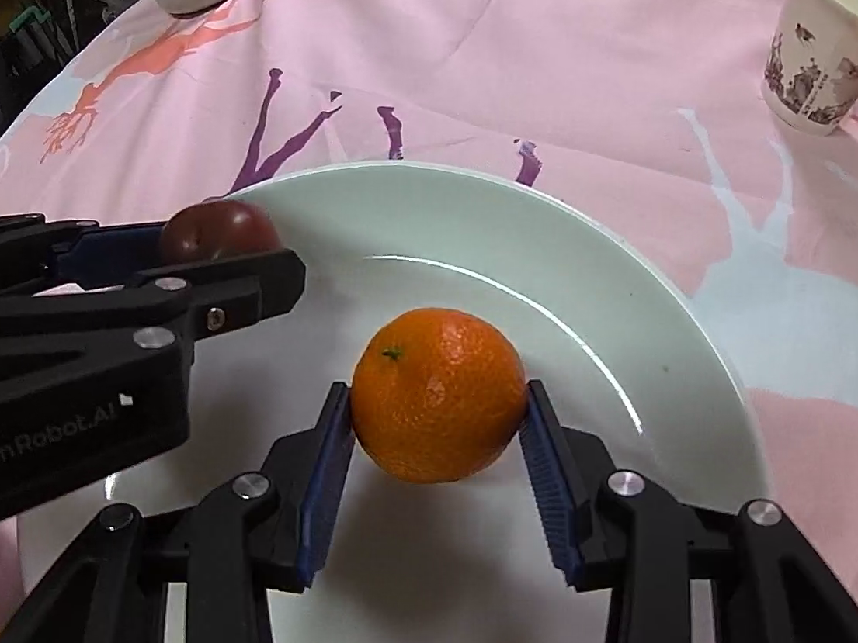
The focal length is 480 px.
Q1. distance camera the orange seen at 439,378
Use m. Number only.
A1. 0.098

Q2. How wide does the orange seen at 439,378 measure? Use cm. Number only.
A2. 3.9

